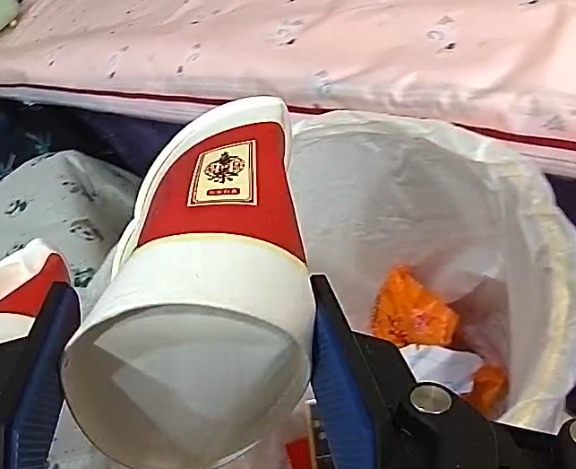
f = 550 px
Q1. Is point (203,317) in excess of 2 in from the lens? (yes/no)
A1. Yes.

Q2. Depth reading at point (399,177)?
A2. 13.4 in.

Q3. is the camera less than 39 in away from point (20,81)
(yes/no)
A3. Yes.

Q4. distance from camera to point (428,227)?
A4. 14.2 in.

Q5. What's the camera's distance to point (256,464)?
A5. 13.2 in.

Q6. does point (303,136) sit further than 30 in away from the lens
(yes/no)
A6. No.

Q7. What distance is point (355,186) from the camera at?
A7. 14.2 in.

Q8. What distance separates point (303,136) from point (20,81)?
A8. 18.3 in.

